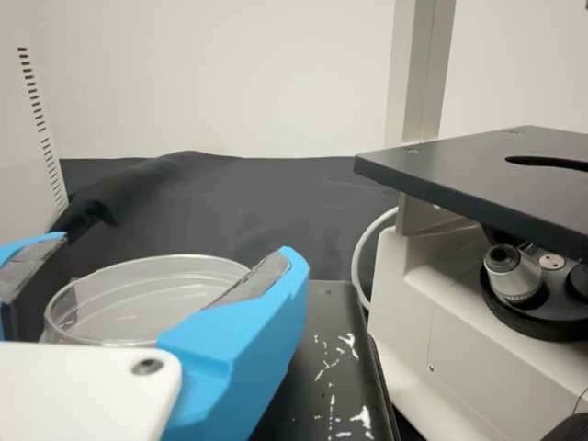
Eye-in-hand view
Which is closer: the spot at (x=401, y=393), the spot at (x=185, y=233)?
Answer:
spot at (x=401, y=393)
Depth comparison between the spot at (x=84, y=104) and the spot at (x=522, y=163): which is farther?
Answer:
spot at (x=84, y=104)
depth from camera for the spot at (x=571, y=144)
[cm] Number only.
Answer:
26.8
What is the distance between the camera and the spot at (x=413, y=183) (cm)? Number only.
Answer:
21.9
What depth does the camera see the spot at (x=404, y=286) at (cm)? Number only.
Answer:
29.0
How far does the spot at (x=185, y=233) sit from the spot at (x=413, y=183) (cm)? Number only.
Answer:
44.7
